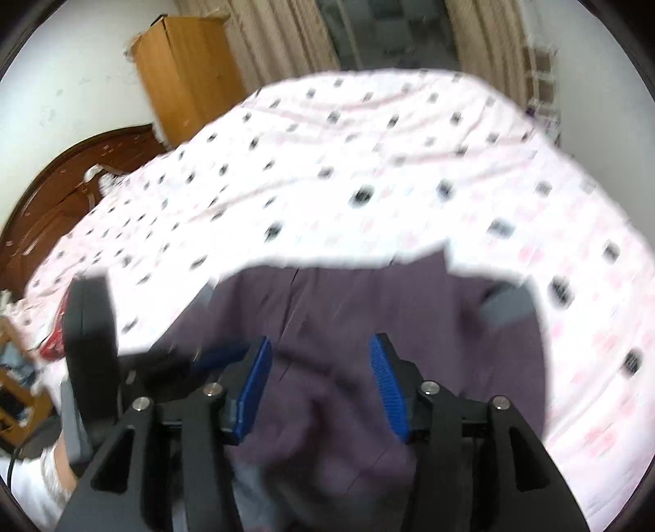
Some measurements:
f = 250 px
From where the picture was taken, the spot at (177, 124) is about 137 centimetres away.
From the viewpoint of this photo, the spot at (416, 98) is 55 centimetres away.
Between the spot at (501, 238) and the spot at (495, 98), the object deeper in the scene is the spot at (495, 98).
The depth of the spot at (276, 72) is 151 centimetres.
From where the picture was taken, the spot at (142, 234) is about 61 centimetres away.
